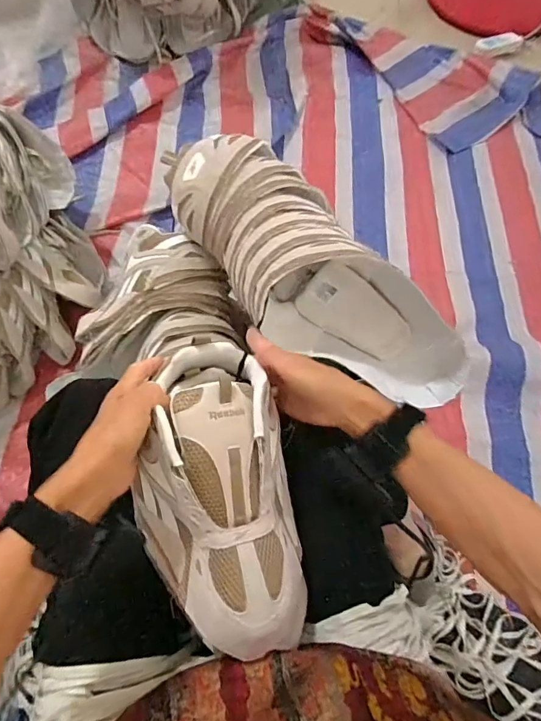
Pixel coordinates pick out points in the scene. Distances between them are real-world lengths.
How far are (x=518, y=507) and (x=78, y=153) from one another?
3.389 ft

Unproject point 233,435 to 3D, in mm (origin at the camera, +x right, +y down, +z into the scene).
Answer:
(-32, 61, 366)

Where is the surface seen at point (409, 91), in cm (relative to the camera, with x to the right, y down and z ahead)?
(33.9, -66.4, 105.1)

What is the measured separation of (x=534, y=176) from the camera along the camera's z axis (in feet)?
3.368

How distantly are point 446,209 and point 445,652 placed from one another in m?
0.817

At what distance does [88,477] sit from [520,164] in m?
1.175

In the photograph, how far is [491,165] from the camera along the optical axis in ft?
3.426

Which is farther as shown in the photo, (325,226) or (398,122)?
(398,122)

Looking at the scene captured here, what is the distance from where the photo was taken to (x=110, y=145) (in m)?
0.946

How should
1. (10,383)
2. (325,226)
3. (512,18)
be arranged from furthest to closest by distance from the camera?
1. (512,18)
2. (10,383)
3. (325,226)

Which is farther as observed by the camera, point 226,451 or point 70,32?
point 70,32

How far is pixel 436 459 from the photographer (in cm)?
35.4

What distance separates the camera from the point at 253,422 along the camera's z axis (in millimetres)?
380

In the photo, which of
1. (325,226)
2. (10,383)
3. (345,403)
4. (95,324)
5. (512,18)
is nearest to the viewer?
(345,403)

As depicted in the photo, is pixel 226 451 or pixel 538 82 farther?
pixel 538 82

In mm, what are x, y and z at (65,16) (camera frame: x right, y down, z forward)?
(-557, -937, 1078)

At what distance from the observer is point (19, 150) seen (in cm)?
68.6

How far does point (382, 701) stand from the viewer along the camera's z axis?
1.075 ft

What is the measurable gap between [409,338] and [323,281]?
0.398ft

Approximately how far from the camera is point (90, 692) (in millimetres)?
361

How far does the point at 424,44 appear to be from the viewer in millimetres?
1095

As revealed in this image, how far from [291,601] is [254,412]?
15.5 centimetres

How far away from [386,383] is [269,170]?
11.48 inches
